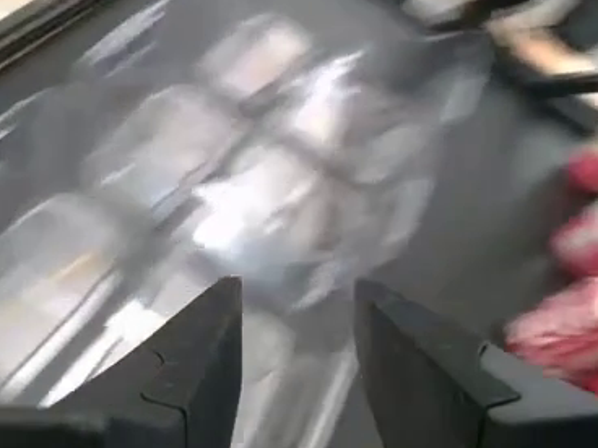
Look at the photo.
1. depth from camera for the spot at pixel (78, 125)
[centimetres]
roughly 42.6 cm
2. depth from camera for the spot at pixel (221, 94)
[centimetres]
roughly 51.6 cm
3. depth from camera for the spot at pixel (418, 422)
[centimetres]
roughly 7.8 cm
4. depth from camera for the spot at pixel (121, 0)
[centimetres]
roughly 52.8 cm
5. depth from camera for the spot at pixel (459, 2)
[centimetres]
roughly 74.7 cm
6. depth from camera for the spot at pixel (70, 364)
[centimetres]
roughly 33.4 cm
